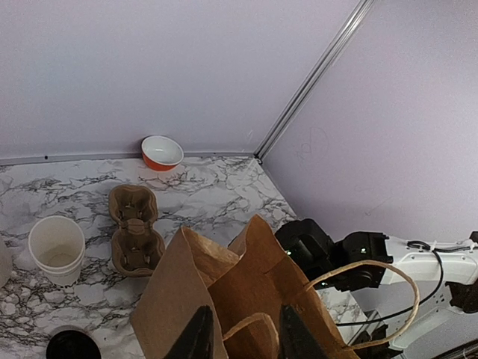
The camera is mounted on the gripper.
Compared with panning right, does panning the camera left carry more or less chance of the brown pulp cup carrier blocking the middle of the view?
More
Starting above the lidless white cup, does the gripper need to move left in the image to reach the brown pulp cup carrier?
No
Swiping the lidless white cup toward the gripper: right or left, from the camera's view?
Right
